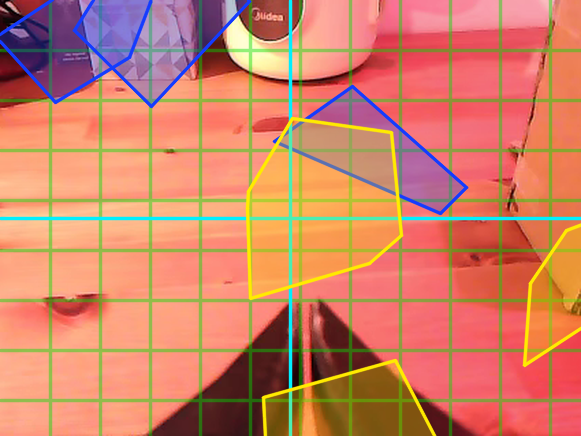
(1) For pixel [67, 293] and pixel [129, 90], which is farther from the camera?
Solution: Pixel [129, 90].
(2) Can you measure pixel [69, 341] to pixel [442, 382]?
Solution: 18.1 centimetres.
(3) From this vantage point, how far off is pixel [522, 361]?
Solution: 29.7 centimetres.
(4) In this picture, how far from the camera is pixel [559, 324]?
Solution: 31.5 centimetres.
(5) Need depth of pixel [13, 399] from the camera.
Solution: 28.2 centimetres.
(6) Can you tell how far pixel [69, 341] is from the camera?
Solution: 31.0 centimetres.
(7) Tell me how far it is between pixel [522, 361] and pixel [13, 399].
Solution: 23.5 centimetres.
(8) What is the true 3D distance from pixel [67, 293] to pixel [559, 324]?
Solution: 25.6 centimetres.
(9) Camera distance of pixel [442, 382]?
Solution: 28.8 centimetres.
